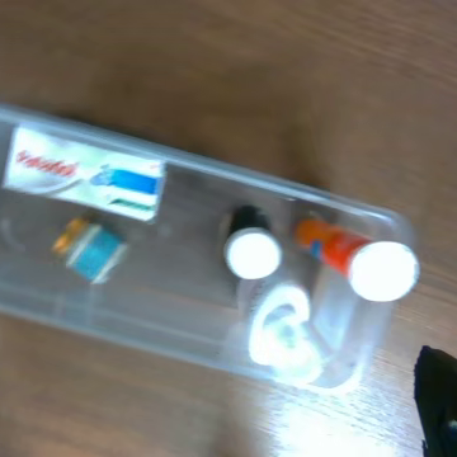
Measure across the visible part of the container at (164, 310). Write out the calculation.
Actual size ≈ 18.5 cm
Opposite edges: (126, 345), (179, 151)
Size in pixels = √((179 - 126)² + (345 - 151)²) = 201 px
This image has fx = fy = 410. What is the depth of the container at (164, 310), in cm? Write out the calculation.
Depth = focal length · actual size / size in pixels = 410 · 18.5 / 201 = 37.7 cm
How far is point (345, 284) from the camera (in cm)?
37.2
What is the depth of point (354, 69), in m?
0.345
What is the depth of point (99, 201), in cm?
33.1
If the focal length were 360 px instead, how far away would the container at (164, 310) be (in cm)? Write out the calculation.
Depth = focal length · actual size / size in pixels = 360 · 18.5 / 201 = 33.1 cm
